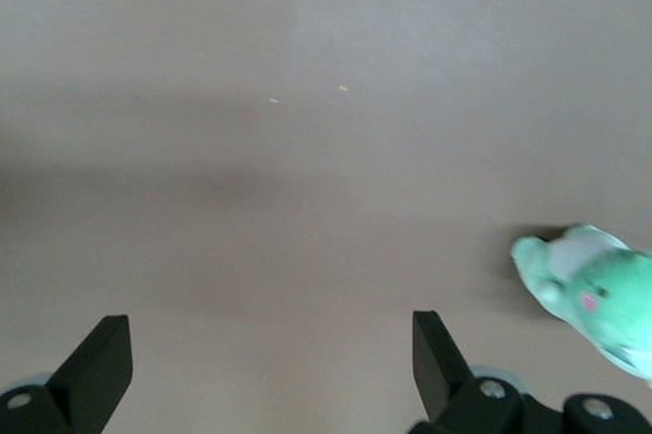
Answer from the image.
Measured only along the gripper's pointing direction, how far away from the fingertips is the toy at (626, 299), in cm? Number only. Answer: 23.1
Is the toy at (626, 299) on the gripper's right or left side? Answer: right
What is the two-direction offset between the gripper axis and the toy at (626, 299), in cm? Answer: 29.1 to the right / 9.9 down
